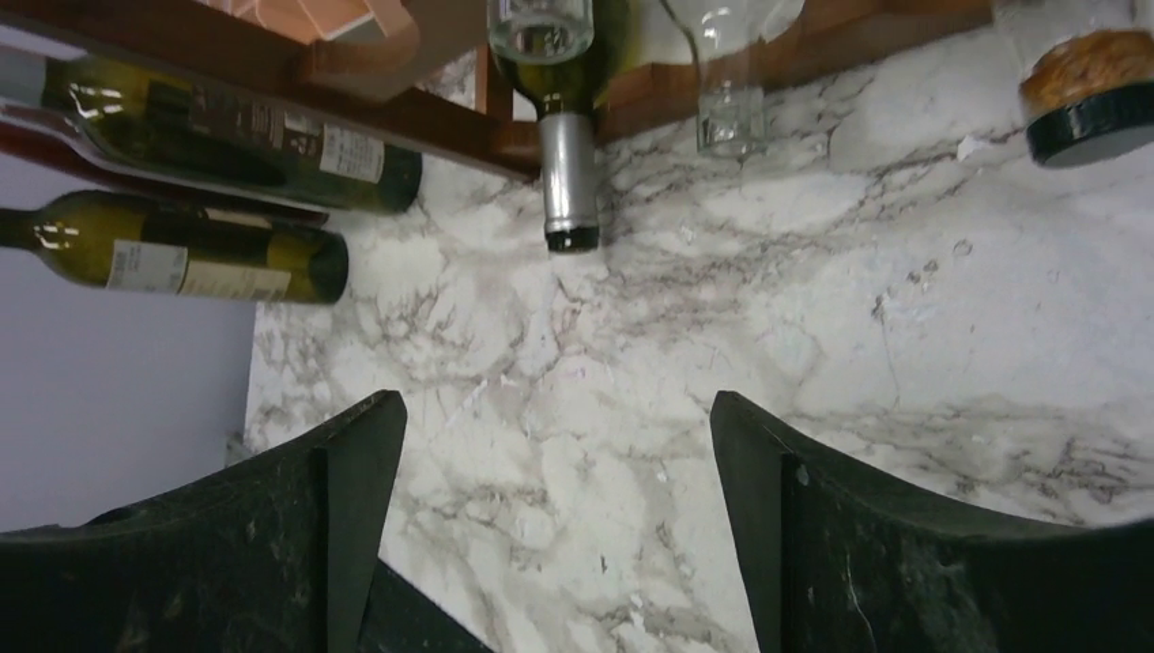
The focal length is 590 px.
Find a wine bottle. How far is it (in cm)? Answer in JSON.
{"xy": [117, 241], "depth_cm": 42.6}
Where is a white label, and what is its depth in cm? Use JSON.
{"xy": [354, 153], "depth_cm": 42.4}
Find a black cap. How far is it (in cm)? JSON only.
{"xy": [1087, 132], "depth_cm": 14.8}
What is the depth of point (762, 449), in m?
0.11
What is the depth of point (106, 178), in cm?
46.2
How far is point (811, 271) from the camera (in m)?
0.25
